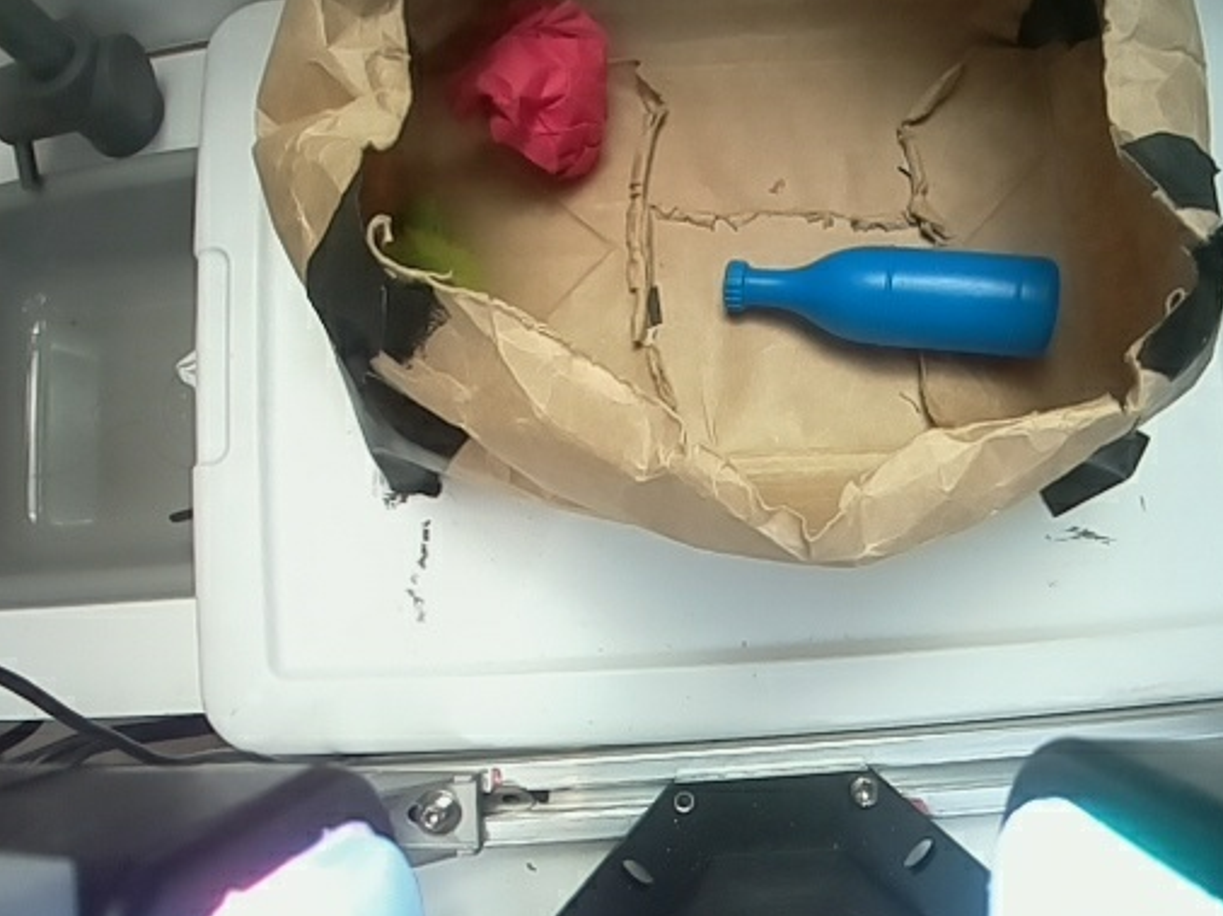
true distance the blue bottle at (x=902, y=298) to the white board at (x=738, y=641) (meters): 0.129
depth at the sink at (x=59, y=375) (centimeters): 35.1
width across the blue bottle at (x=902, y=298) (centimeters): 3.4
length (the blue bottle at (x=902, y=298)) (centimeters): 11.1
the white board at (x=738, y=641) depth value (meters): 0.281
